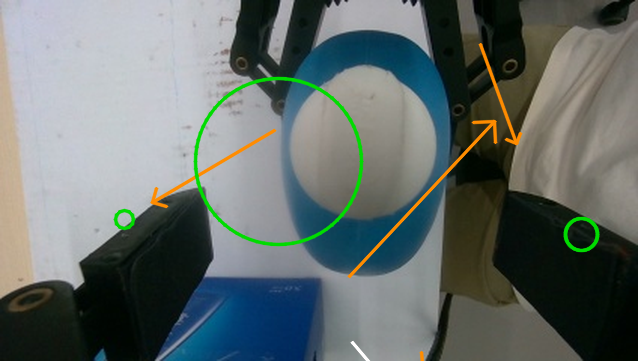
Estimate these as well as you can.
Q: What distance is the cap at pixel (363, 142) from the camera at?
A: 7.9 centimeters
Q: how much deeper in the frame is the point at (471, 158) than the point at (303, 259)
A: 15.8 centimeters
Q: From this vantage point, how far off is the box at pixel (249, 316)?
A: 29.6 centimeters
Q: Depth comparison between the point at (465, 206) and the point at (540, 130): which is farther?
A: The point at (465, 206)
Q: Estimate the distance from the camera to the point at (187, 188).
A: 37.8 centimeters
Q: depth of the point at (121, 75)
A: 36.8 centimeters
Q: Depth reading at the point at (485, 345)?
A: 103.8 centimeters
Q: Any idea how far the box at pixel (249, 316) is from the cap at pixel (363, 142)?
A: 26.5 centimeters
